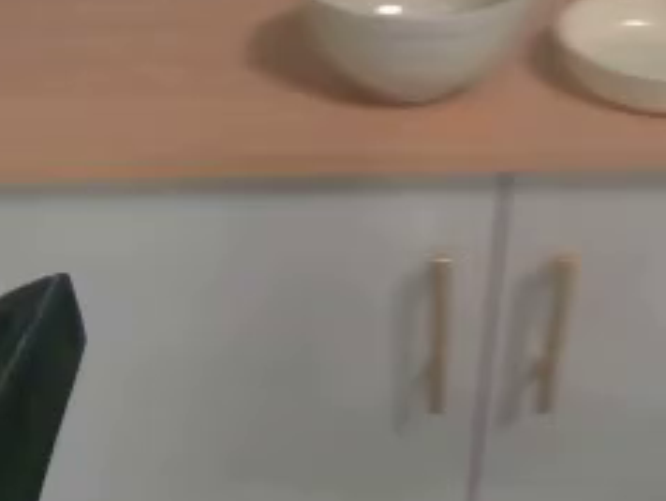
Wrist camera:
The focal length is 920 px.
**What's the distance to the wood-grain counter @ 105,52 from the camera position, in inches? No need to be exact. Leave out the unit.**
25

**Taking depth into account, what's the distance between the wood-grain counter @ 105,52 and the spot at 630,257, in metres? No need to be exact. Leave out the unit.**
0.37

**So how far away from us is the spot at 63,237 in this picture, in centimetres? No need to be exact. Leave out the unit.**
55

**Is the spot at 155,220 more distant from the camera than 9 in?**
Yes.

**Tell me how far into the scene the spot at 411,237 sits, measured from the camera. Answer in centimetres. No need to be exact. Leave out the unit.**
55

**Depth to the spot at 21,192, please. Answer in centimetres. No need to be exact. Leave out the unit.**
54

